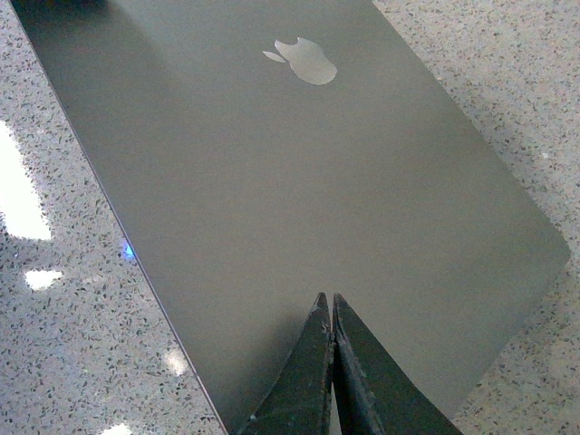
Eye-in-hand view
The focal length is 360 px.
> How far does the spot at pixel (x=350, y=188) lie from the point of view of this shot? Reply in plain English.
The estimated depth of the spot at pixel (x=350, y=188) from the camera is 0.139 m.
> Find the depth of the spot at pixel (x=217, y=183). Reply in plain English.
Measured from the camera, the spot at pixel (x=217, y=183) is 0.119 m away.
> Estimate the camera's range to the spot at pixel (x=556, y=198). Reply in plain English.
The distance from the camera to the spot at pixel (x=556, y=198) is 0.230 m.
> How far is the spot at pixel (x=24, y=201) from where the picture was taken? Reply in plain English.
The distance from the camera to the spot at pixel (x=24, y=201) is 0.226 m.
> Depth of the spot at pixel (x=37, y=237) from the viewer? Reply in plain English.
The range from the camera to the spot at pixel (x=37, y=237) is 0.220 m.
> From the camera's point of view, is the spot at pixel (x=58, y=402) more than 0.49 m away? True or false?
False.
> Find the depth of the spot at pixel (x=515, y=395). Reply in plain English.
The z-distance from the camera to the spot at pixel (x=515, y=395) is 0.200 m.
